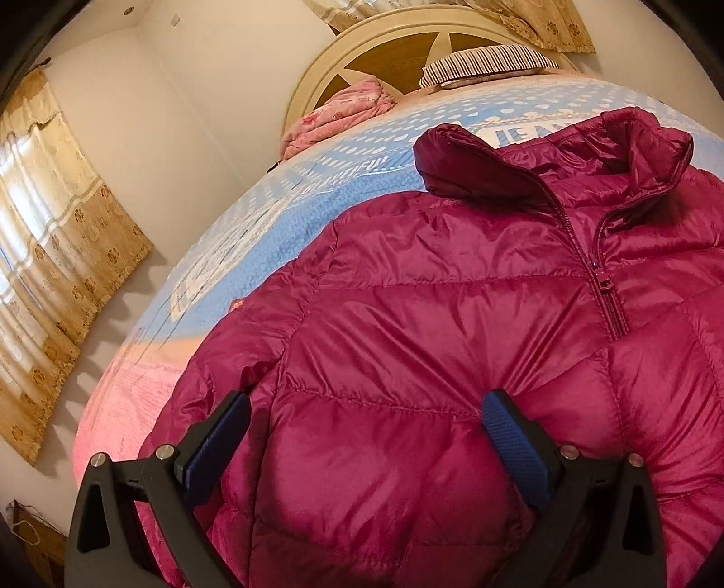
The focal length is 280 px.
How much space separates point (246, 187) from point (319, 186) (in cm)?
184.4

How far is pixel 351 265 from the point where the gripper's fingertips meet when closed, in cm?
6.5

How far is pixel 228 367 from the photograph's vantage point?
13.2cm

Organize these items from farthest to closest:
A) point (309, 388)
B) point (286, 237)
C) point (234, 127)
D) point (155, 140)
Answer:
point (234, 127) → point (155, 140) → point (286, 237) → point (309, 388)

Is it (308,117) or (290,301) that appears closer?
(290,301)

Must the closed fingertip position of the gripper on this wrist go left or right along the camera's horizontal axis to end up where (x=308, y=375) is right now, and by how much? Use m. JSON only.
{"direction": "left", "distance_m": 0.023}

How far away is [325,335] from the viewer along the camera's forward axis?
0.404 ft

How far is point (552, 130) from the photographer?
243mm

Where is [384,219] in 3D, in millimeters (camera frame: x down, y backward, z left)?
(-60, -173, -13)

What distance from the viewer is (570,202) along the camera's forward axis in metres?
0.13

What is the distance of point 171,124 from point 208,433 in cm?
217.3

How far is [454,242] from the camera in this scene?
13.3 cm

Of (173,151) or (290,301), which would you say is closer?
(290,301)

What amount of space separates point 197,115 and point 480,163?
229.6 centimetres

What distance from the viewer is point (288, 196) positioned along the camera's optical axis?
0.49m

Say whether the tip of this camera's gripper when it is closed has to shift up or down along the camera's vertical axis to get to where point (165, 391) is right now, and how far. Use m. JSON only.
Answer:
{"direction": "down", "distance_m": 0.050}

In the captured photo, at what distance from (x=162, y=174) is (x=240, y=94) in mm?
726

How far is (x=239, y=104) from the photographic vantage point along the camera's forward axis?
4.443 feet

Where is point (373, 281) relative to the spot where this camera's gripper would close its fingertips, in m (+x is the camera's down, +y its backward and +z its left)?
(-0.050, -0.008, -0.005)

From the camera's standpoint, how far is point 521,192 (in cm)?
12.1

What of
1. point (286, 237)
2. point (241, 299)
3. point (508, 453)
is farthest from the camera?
point (286, 237)

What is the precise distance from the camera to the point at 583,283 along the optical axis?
0.10 m

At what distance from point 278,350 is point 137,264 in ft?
5.18

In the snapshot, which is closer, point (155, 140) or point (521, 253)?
point (521, 253)

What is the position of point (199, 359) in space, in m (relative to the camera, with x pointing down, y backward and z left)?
(0.029, -0.150, 0.102)

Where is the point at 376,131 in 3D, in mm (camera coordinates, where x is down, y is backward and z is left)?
(-476, -628, -33)

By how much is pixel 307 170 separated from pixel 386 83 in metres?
1.01
